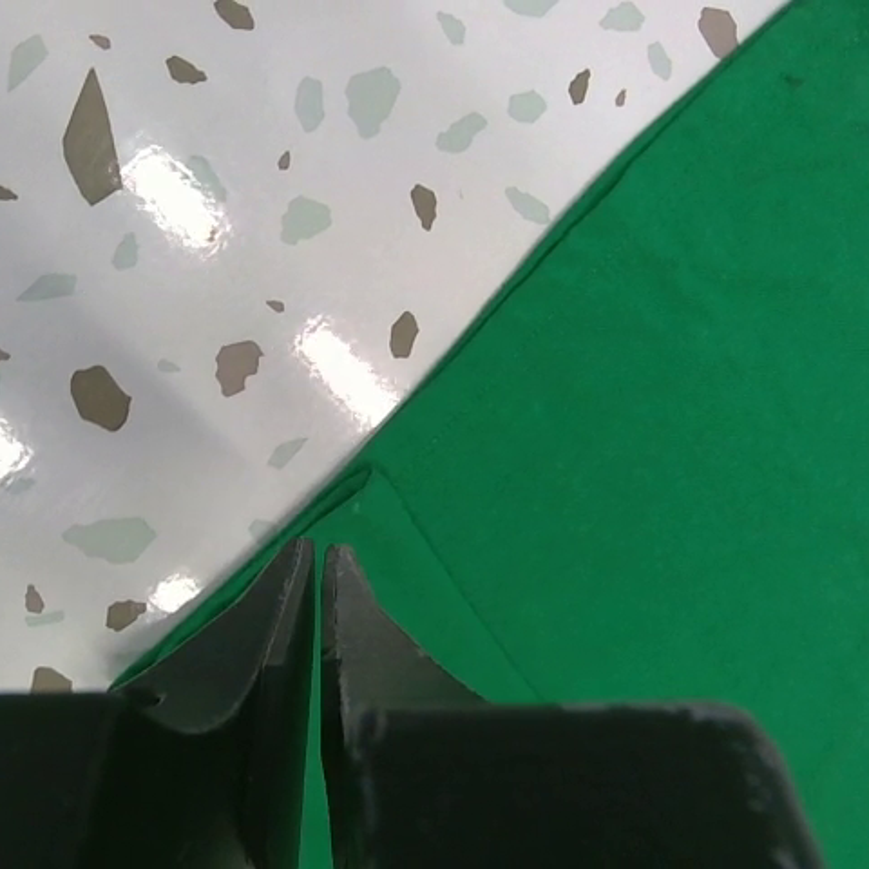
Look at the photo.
Operator: Estimate the straight-line distance from the gripper tips to the green cloth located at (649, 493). I need it in inches. Number only.
Robot: 5.6
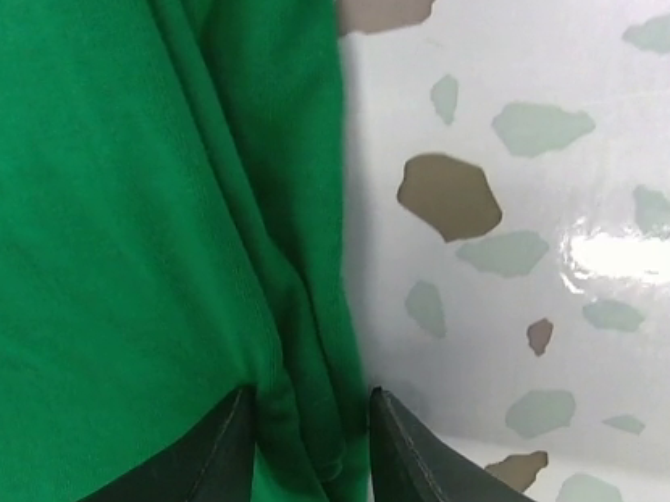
Operator: Estimate the straight-line distance from the gripper tips to the green cloth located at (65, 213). I need it in inches. Number only.
Robot: 2.7
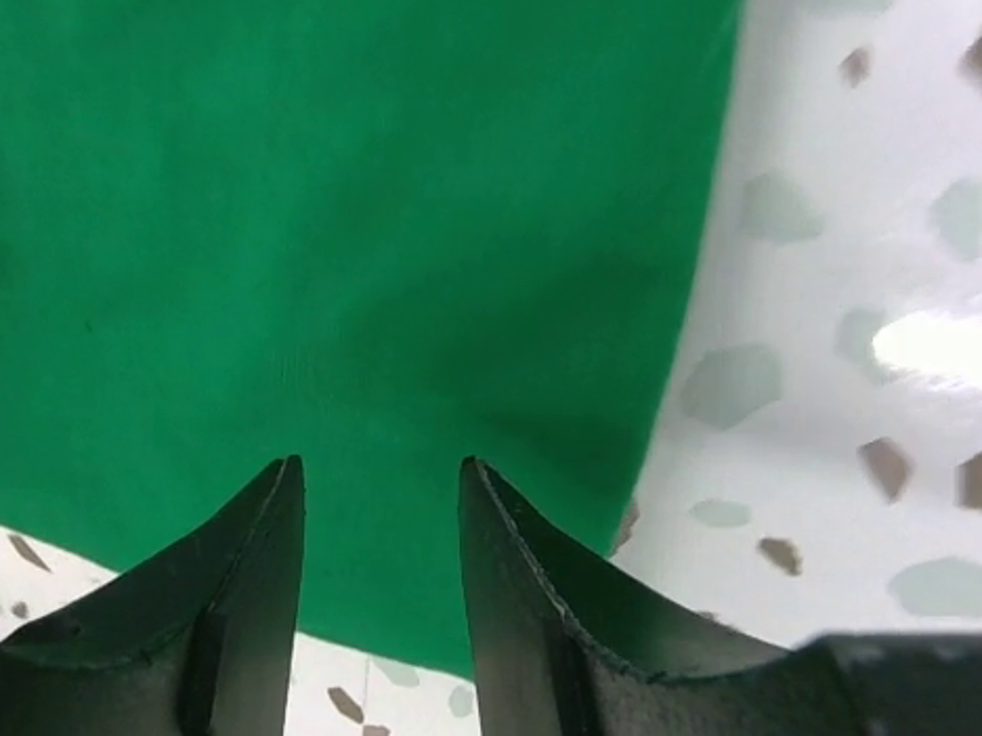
Operator: Estimate the straight-line distance from the gripper tips to the green cloth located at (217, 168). I need it in inches. Number only.
Robot: 3.0
